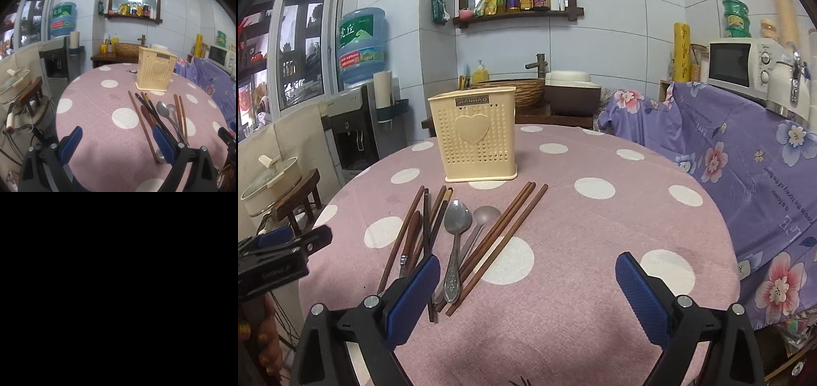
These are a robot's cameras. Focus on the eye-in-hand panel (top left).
closest between the cream perforated utensil holder near (x=156, y=71) and the smaller spoon near (x=172, y=107): The smaller spoon.
farther from viewpoint the surface at (x=129, y=23) vs the large metal spoon near (x=163, y=110): The surface at (x=129, y=23).
distance the large metal spoon near (x=163, y=110) to the brown wooden spoon near (x=146, y=113): 5.5 centimetres.
distance between the surface at (x=77, y=150) and the smaller spoon near (x=172, y=107): 28.9 centimetres.
proximity winner the brown wooden spoon near (x=146, y=113) vs the surface at (x=77, y=150): The surface at (x=77, y=150).
Euclidean distance the surface at (x=136, y=87) to the cream perforated utensil holder near (x=156, y=71): 10.4 centimetres.
the surface at (x=152, y=104) to the surface at (x=68, y=65) dist: 83.2 centimetres.
